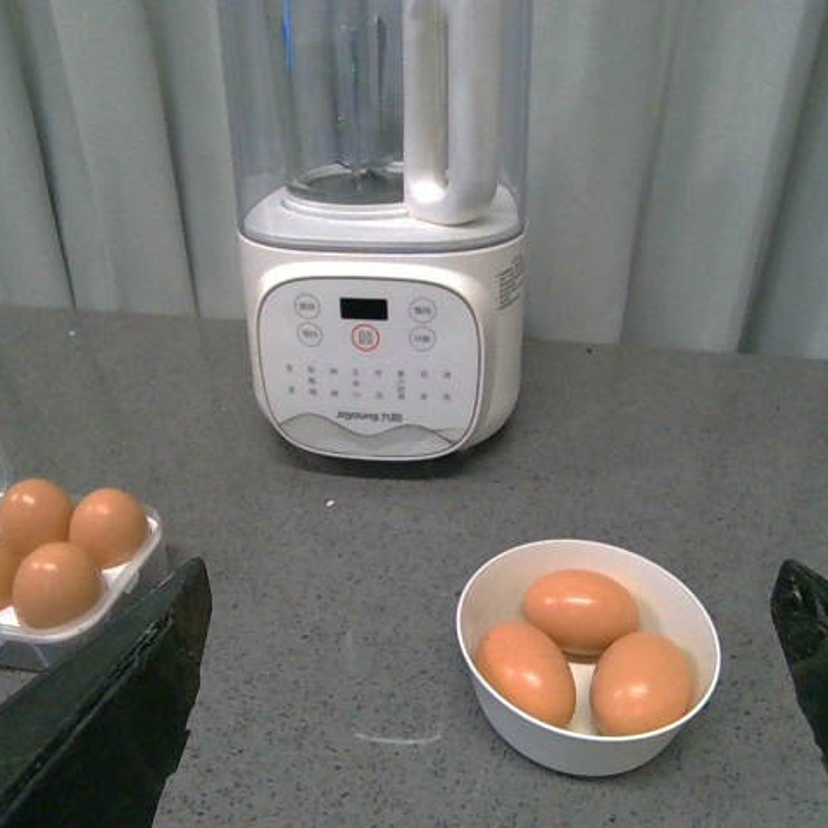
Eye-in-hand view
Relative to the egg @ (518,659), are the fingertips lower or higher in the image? Higher
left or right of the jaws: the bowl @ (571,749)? Right
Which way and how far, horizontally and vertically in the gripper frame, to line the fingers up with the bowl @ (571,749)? 55 millimetres to the right / 193 millimetres down
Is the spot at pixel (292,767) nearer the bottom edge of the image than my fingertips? Yes
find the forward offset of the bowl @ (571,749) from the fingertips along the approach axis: 105 millimetres
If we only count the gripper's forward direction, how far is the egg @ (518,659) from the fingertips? 142 millimetres
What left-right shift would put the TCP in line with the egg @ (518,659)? 36 millimetres to the right
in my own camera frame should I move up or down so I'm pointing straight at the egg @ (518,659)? Down
